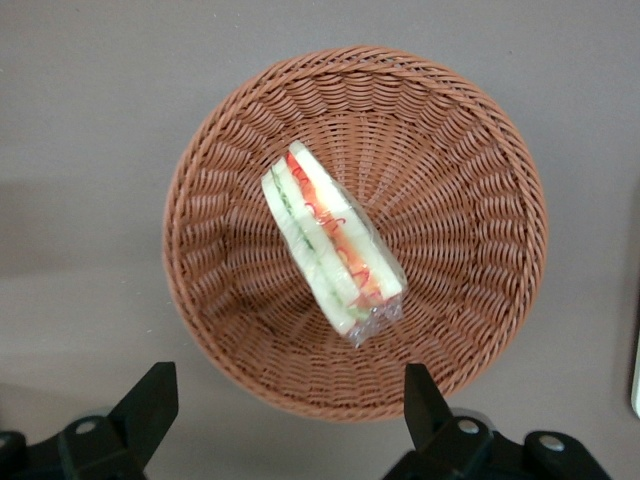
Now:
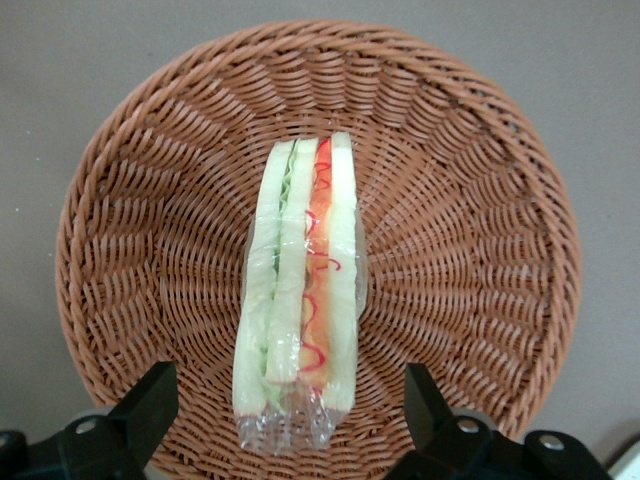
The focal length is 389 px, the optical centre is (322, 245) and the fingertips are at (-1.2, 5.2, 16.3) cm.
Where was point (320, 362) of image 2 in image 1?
[367, 276]
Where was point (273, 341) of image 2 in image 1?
[335, 284]
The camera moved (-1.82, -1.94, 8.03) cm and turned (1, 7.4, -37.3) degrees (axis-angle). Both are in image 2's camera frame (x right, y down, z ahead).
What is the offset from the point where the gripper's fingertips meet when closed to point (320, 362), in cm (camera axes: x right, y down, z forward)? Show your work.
Match in image 1: (367, 276)
Lens distortion: small
With the camera's turn undone = (367, 276) rotated by (-1, -7.4, 37.3) degrees = (290, 287)
Disparity in y = 287 − 362 = -75 px
Pixels from centre = 287 − 245 = 42 px
Depth = (focal length × move down − pixels from centre × move ahead) ÷ disparity = (389 × (-1.94) − 42 × 8.03) ÷ (-75) = (-754.66 − 337.26) ÷ (-75) = -1091.92 ÷ (-75) = 14.6 cm
Right of the camera = (x − centre x) × depth ÷ focal length = (320 − 322) × 14.6 ÷ 389 = -0.1 cm
Down from the camera = (y − centre y) × depth ÷ focal length = (362 − 245) × 14.6 ÷ 389 = 4.4 cm
From the fingertips = (right, down, depth) − fingertips = (-0.1, 4.4, 14.6) − (-1.2, 5.2, 16.3) = (1.1, -0.8, -1.7) cm
Is that point where the fingertips would close? maybe
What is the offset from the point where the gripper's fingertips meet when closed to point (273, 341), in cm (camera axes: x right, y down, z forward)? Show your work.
Match in image 1: (335, 284)
Lens distortion: small
With the camera's turn undone = (335, 284) rotated by (-1, -7.4, 37.3) degrees = (259, 275)
Disparity in y = 275 − 341 = -66 px
Pixels from centre = 275 − 245 = 30 px
Depth = (focal length × move down − pixels from centre × move ahead) ÷ disparity = (389 × (-1.94) − 30 × 8.03) ÷ (-66) = (-754.66 − 240.9) ÷ (-66) = -995.56 ÷ (-66) = 15.1 cm
Right of the camera = (x − centre x) × depth ÷ focal length = (273 − 322) × 15.1 ÷ 389 = -1.9 cm
Down from the camera = (y − centre y) × depth ÷ focal length = (341 − 245) × 15.1 ÷ 389 = 3.7 cm
From the fingertips = (right, down, depth) − fingertips = (-1.9, 3.7, 15.1) − (-1.2, 5.2, 16.3) = (-0.7, -1.5, -1.2) cm
Is that point where the fingertips would close? maybe
